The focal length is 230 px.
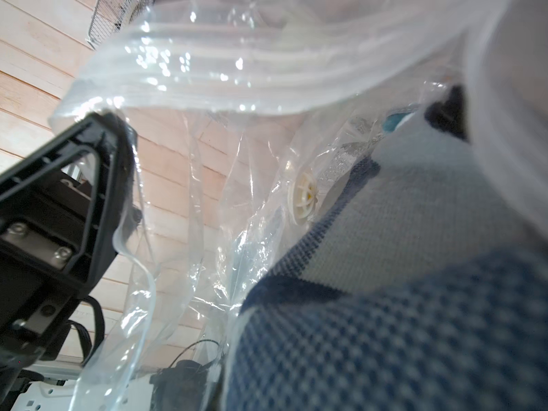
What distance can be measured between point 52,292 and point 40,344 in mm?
22

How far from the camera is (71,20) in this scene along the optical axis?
431 millimetres

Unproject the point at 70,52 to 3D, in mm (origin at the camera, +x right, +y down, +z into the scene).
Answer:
(-423, -296, 441)

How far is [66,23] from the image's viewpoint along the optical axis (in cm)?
42.9

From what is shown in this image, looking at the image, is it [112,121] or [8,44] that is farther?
[8,44]

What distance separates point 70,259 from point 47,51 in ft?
1.905

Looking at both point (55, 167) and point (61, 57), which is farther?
point (61, 57)

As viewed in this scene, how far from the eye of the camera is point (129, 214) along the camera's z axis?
0.114 m

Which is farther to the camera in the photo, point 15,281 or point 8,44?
point 8,44

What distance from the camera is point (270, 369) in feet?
0.156

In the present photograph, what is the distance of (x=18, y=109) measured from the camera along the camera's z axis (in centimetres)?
43.2

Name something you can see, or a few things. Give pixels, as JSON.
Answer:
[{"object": "round white valve cap", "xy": [304, 194]}]

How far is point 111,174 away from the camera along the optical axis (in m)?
0.097

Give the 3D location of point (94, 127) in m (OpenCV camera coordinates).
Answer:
(-0.074, -0.030, 0.089)

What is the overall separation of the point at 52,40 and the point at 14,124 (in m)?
0.179

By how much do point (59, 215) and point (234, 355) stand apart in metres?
0.109

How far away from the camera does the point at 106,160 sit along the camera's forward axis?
9.8cm

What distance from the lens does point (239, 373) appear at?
51 mm
